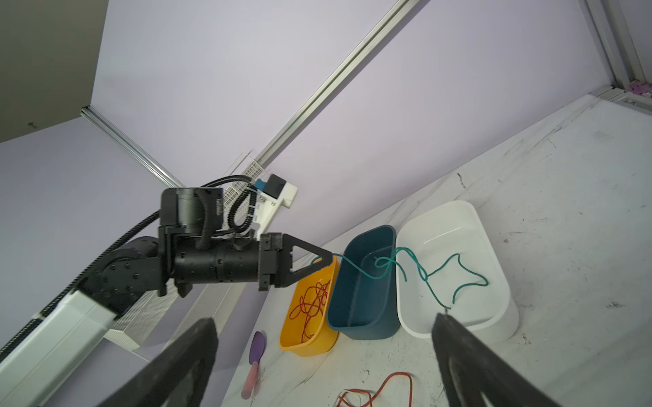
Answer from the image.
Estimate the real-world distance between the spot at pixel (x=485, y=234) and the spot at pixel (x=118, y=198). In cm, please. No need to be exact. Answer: 106 cm
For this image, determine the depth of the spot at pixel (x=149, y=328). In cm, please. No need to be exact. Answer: 60 cm, roughly.
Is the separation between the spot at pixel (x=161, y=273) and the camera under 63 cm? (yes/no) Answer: yes
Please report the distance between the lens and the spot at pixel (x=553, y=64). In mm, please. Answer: Roughly 491 mm from the viewpoint.
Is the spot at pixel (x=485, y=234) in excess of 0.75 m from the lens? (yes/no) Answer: no
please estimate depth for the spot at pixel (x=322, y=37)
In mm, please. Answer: It's roughly 554 mm from the lens.
